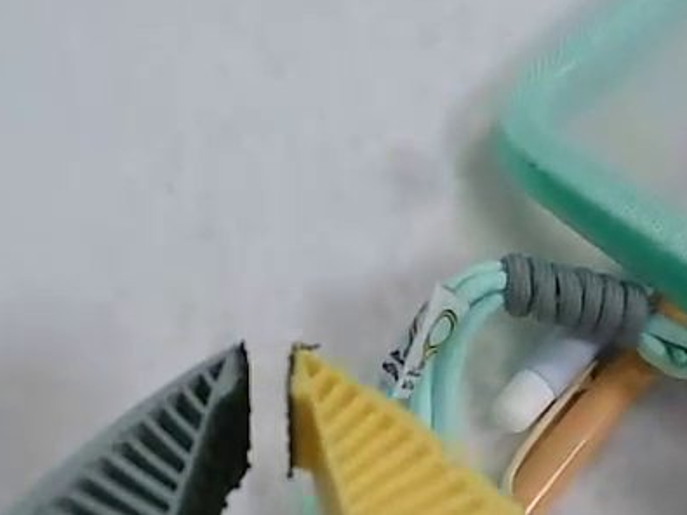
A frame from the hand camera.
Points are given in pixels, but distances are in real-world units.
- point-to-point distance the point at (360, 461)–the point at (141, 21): 18.1 centimeters
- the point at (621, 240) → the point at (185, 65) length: 13.5 centimeters
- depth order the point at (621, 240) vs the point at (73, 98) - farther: the point at (73, 98)
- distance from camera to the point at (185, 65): 23.7 centimeters
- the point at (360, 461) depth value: 10.8 centimeters
